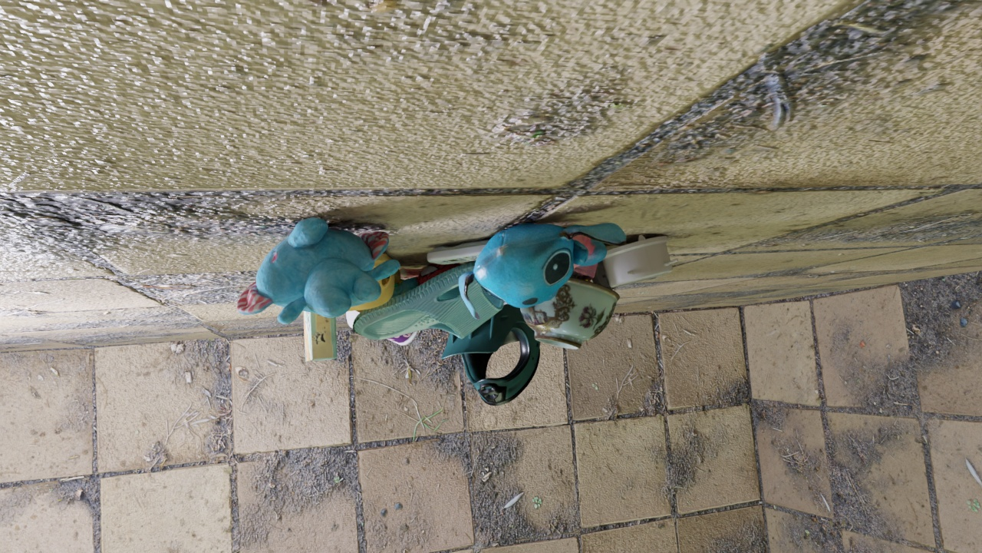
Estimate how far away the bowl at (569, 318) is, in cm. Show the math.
Edge pixels: (535, 338), (614, 291)
Physical size ≈ 14.2 cm
Size in the image = √((614 - 535)² + (338 - 291)²) = 92 px
Focal length ≈ 700 px
Depth = focal length · physical size / size in the image = 700 · 14.2 / 92 = 108.0 cm
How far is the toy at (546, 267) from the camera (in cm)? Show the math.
Edge pixels: (506, 303), (611, 223)
Physical size ≈ 16.3 cm
Size in the image = √((611 - 506)² + (303 - 223)²) = 132 px
Depth = focal length · physical size / size in the image = 700 · 16.3 / 132 = 86.4 cm
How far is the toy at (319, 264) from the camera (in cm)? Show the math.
Edge pixels: (257, 270), (398, 270)
Physical size ≈ 14.8 cm
Size in the image = 398 - 257 = 141 px
Depth = focal length · physical size / size in the image = 700 · 14.8 / 141 = 73.5 cm
